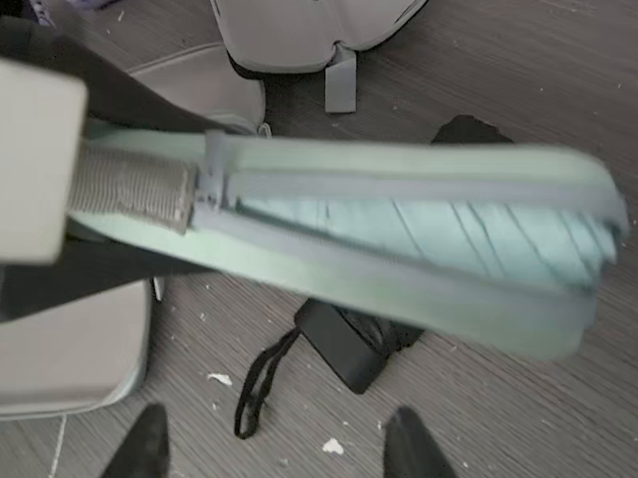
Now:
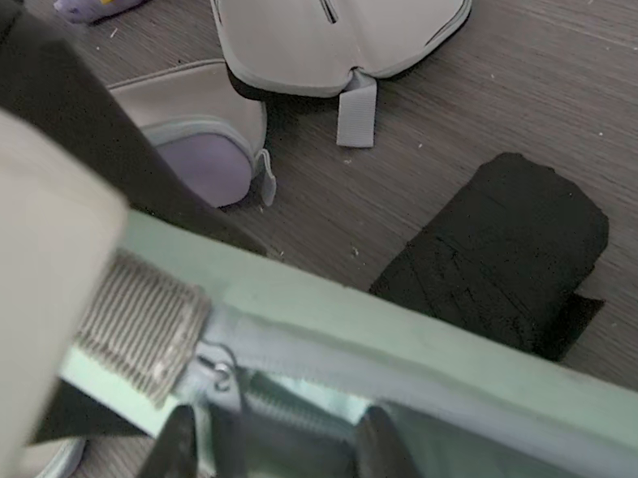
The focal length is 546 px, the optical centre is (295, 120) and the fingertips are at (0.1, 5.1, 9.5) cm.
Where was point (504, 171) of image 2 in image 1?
[457, 126]
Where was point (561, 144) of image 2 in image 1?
[510, 100]
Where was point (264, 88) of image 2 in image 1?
[260, 70]
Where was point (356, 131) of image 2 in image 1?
[341, 98]
